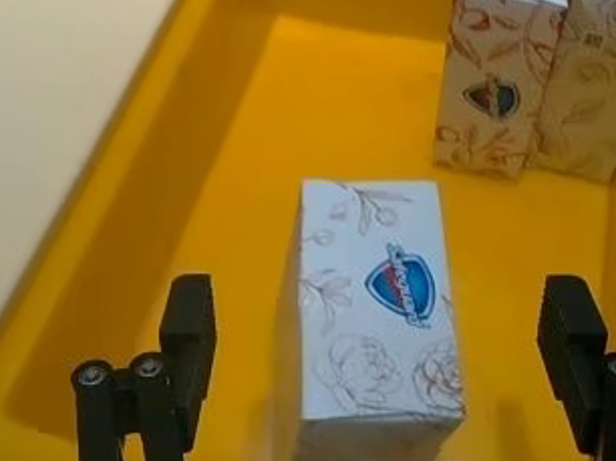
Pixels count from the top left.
Given the small yellow tub seen at x=228, y=121 and the spot at x=129, y=341, return the one farther from the camera. Answer in JSON.
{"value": "small yellow tub seen at x=228, y=121"}

From where this photo was taken, how far away is the spot at x=319, y=156? (in centimeters) Answer in JSON.
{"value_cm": 32.9}

I need to know if the spot at x=351, y=365 is closer than 39 centimeters to the camera. Answer in JSON.
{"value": true}

When you look at this picture and think about how far things are from the camera, which would you say is nearer, the spot at x=172, y=174 or the spot at x=379, y=206? Answer in JSON.
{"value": "spot at x=379, y=206"}

Please compute the straight-line distance between the spot at x=172, y=174 and the small yellow tub seen at x=228, y=121. (in centimeters) Answer in JSON.
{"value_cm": 5.7}

Find the distance between the spot at x=472, y=63 and the camera. (in centimeters) Answer in JSON.
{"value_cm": 26.3}

